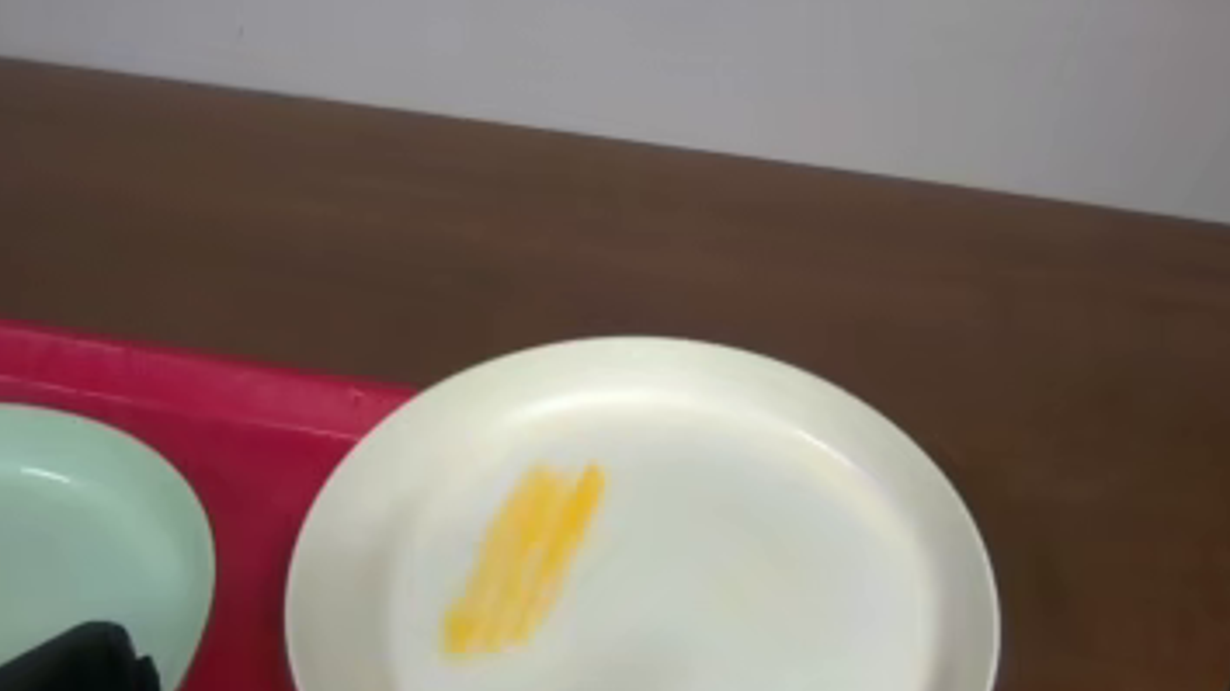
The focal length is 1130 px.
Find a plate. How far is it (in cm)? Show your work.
Pixel: (644, 588)
Endpoints: (286, 619), (995, 619)
Size in the image = 995 - 286 = 709 px
Real size ≈ 18.4 cm
Depth = focal length · real size / size in the image = 1130 · 18.4 / 709 = 29.3 cm
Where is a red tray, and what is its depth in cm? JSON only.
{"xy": [251, 428], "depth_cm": 37.9}
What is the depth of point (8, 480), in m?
0.339
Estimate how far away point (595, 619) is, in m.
0.309
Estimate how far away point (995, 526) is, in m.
0.375
